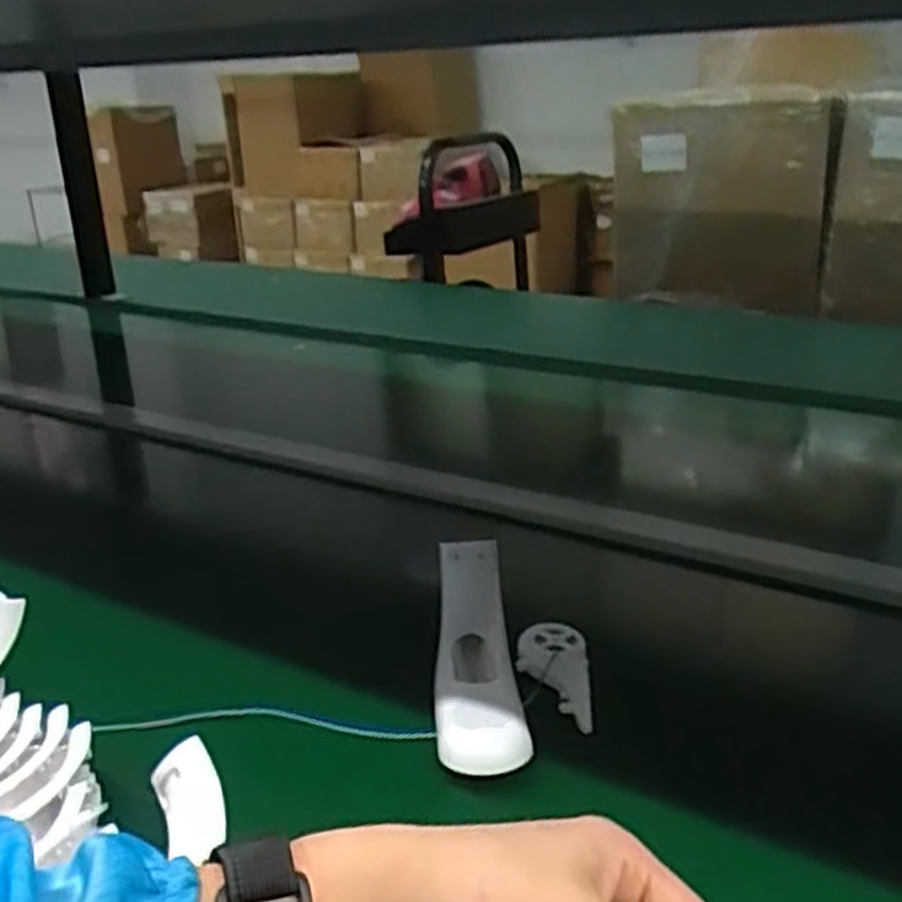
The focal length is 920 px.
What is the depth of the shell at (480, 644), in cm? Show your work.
Endpoints: (469, 540), (487, 777)
Real size ≈ 14.7 cm
Apparent size = sqrt((487 - 469)^2 + (777 - 540)^2) = 238 px
Depth = focal length * real size / apparent size = 920 * 14.7 / 238 = 56.8 cm
